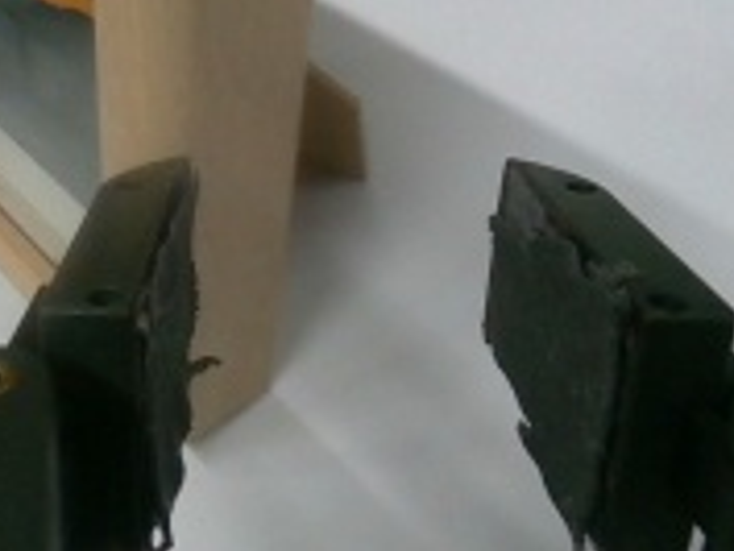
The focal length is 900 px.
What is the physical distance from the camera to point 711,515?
0.08 meters

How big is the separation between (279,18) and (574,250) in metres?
0.06

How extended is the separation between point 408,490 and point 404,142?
3.30 inches

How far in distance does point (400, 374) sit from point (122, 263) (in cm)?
11.4

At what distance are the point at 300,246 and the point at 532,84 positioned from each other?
0.07 meters

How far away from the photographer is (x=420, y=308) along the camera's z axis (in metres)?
0.19

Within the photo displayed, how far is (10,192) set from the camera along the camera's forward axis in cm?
19.8

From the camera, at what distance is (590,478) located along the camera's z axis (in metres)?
0.08

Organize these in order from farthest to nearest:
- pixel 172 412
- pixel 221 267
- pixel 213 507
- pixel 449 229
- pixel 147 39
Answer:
pixel 449 229 → pixel 213 507 → pixel 221 267 → pixel 147 39 → pixel 172 412

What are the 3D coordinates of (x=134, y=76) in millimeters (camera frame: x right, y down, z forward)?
(-33, -28, 123)

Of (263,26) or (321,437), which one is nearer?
(263,26)

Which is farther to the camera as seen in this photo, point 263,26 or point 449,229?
point 449,229

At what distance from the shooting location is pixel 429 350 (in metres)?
0.19

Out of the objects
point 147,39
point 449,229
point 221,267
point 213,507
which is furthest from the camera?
point 449,229

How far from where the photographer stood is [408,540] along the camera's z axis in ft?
0.55

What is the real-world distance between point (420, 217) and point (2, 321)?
0.327 feet

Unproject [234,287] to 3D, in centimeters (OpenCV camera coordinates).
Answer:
(-2.4, 0.2, 15.9)

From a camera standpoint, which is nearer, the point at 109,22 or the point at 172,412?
the point at 172,412

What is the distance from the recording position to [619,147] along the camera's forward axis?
20.8cm

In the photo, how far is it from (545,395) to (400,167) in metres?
0.13

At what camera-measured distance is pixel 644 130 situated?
8.26 inches

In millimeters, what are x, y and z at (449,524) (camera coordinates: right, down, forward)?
(14, 44, 169)

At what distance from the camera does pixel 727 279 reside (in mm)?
188
